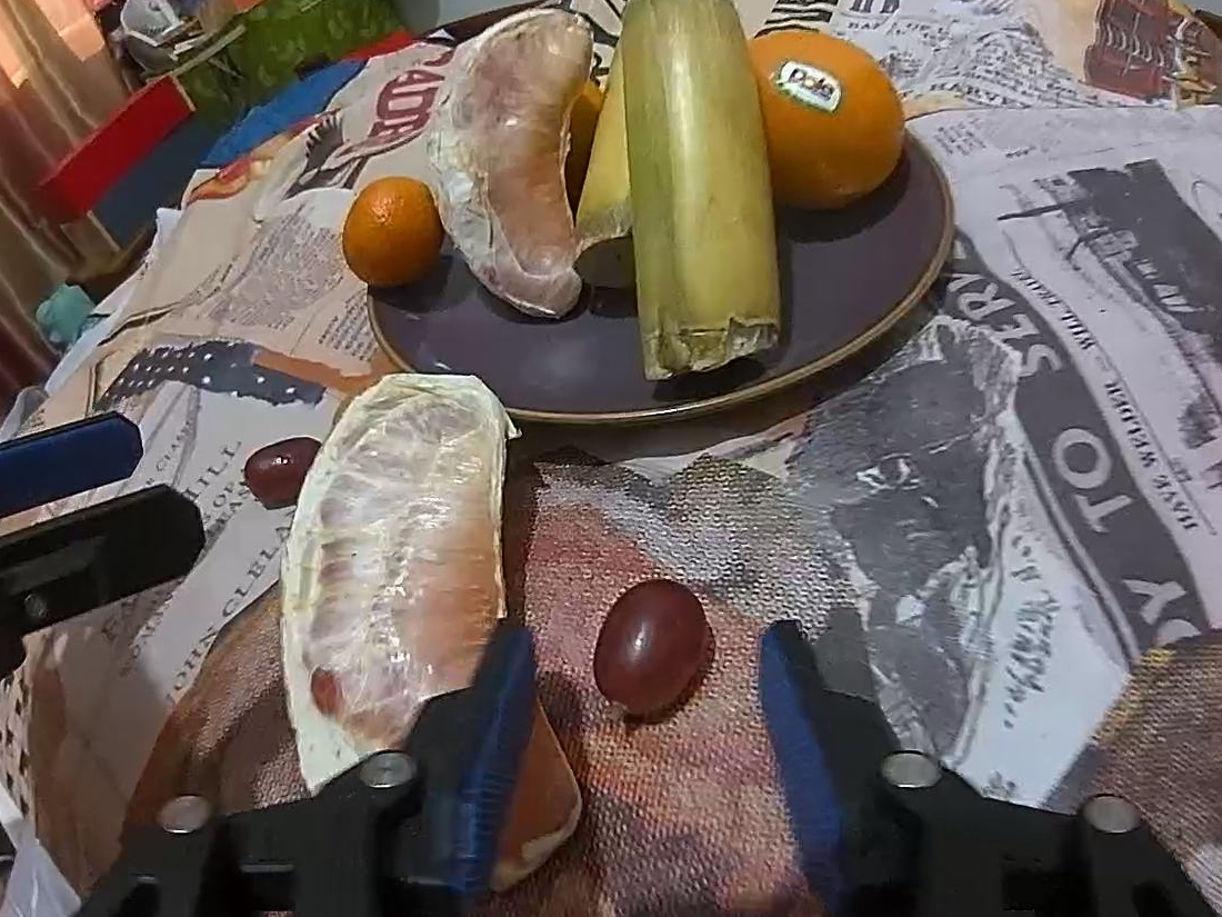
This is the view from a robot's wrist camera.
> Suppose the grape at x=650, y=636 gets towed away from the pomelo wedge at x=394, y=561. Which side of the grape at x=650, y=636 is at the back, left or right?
Left
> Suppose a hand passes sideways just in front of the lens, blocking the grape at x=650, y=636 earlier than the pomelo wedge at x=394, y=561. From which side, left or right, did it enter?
Right
